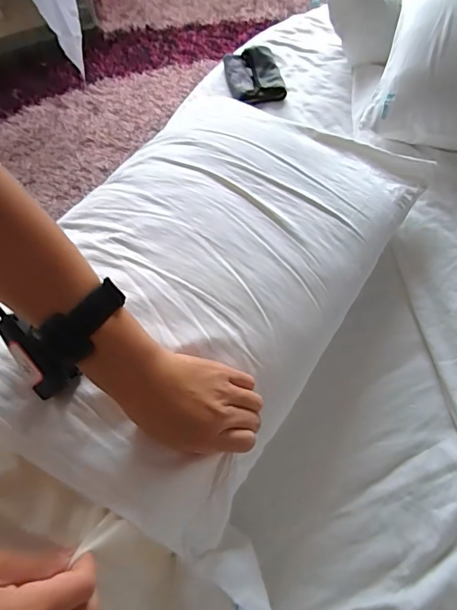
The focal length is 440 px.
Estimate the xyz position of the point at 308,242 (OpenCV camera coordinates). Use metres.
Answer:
(0.100, -0.077, 0.528)

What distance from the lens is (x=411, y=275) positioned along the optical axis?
26.19 inches

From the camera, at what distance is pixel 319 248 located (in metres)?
0.528

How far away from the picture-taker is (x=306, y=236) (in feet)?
1.741

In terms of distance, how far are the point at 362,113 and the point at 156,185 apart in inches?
18.42

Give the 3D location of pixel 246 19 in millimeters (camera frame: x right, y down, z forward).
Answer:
(86, -1203, 1867)

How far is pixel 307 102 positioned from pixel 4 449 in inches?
31.74

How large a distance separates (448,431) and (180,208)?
44.8cm

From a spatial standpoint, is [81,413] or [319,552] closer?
[81,413]

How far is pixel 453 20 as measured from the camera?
2.427ft

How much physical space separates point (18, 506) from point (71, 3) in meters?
1.473

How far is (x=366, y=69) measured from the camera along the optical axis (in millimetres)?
912

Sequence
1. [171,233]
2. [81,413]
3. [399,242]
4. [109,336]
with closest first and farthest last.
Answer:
[109,336] → [81,413] → [171,233] → [399,242]

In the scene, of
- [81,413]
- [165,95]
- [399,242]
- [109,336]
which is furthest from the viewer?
[165,95]

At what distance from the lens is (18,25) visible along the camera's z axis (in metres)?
1.785

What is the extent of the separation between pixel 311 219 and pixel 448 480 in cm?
37.0

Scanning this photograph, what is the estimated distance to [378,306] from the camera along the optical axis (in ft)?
2.129

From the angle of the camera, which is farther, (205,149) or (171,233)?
(205,149)

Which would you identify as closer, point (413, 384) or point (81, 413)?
point (81, 413)

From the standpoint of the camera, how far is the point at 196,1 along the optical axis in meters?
1.861

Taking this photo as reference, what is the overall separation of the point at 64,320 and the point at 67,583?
0.540 ft

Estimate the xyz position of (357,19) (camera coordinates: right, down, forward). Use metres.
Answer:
(0.277, -0.606, 0.906)

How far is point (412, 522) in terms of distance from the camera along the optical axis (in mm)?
505
